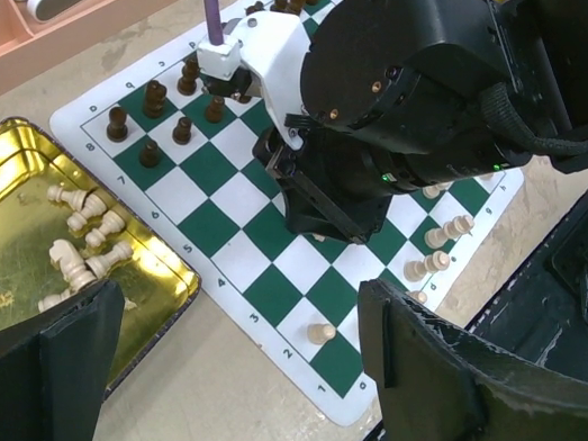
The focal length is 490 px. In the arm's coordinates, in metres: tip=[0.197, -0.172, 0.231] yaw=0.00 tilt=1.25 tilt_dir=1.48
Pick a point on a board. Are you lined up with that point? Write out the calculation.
Board: at (282, 277)
Where the gripper would land if lowered straight down: (172, 362)
Error right in the picture ≈ 0.081 m
Error up in the picture ≈ 0.068 m
Picture right, in the arm's axes = (cos(yaw), sin(yaw)) = (cos(0.00), sin(0.00)) = (1.000, 0.000)
Picture up, in the arm's axes = (-sin(yaw), cos(yaw)) = (0.000, 1.000)
Move = error right * picture right + error up * picture up = 0.081 * (1.000, 0.000) + 0.068 * (0.000, 1.000) = (0.081, 0.068) m
New position = tip + move = (0.197, -0.172) + (0.081, 0.068) = (0.278, -0.104) m
Length of the move = sqrt(0.081^2 + 0.068^2) = 0.106 m
Lined up (within 0.02 m)? 0.106 >= 0.02, so no
